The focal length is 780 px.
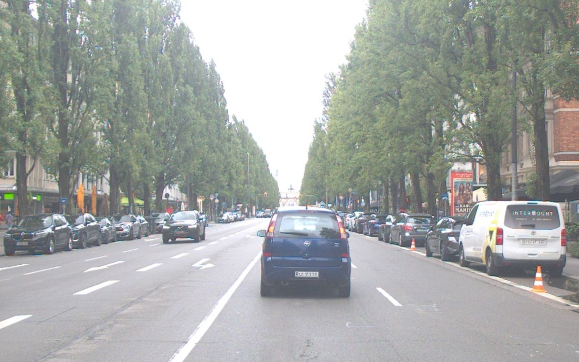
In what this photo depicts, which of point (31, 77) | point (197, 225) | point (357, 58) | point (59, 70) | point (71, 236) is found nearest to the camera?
point (71, 236)

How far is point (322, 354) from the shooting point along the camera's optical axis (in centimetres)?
830

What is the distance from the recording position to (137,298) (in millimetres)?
13667

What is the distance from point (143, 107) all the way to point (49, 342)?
209 ft

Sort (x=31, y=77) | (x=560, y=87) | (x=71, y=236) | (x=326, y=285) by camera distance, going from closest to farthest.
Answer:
(x=326, y=285) < (x=560, y=87) < (x=71, y=236) < (x=31, y=77)

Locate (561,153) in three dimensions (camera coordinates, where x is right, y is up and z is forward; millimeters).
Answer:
(17825, 1730, 50473)

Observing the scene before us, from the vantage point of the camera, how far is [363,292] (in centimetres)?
1494

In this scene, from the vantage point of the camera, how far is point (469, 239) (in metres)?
22.2

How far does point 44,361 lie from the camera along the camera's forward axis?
793 centimetres

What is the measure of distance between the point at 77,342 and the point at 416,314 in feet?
17.1

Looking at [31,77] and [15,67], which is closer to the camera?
[15,67]

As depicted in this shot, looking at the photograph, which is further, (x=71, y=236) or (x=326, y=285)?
(x=71, y=236)

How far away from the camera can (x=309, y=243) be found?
13457 mm

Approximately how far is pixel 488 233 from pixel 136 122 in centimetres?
5478

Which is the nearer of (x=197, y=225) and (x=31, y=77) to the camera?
(x=197, y=225)

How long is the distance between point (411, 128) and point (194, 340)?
4614 cm

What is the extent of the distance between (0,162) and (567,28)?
28.6 m

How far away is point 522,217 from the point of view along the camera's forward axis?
19174mm

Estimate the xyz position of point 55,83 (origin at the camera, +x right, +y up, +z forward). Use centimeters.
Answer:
(-1645, 655, 5565)

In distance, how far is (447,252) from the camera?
83.5ft

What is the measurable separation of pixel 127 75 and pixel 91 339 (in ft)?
211

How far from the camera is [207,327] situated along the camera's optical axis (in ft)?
33.9

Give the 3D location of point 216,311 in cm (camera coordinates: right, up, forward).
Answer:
(-111, -191, 1188)
